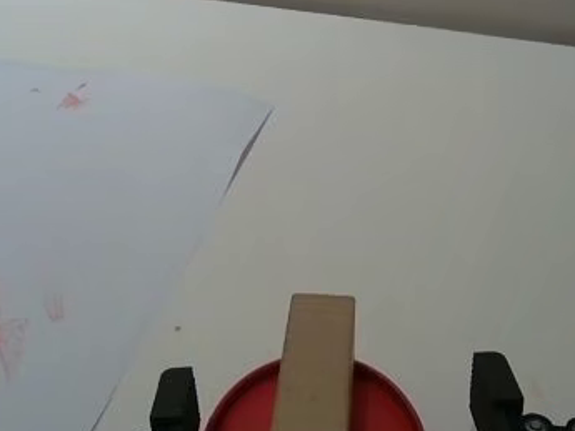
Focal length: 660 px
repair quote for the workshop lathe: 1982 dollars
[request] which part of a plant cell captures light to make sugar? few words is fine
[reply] the chloroplast
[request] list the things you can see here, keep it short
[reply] marked paper, tan block, red round object, black gripper fingers, white surface
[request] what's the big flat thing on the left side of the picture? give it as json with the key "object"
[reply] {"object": "sheet of paper"}
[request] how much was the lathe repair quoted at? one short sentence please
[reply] the lathe repair was quoted at 1982 dollars.
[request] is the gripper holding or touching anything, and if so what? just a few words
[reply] seems to be a tan block
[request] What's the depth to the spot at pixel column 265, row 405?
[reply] 0.191 m.
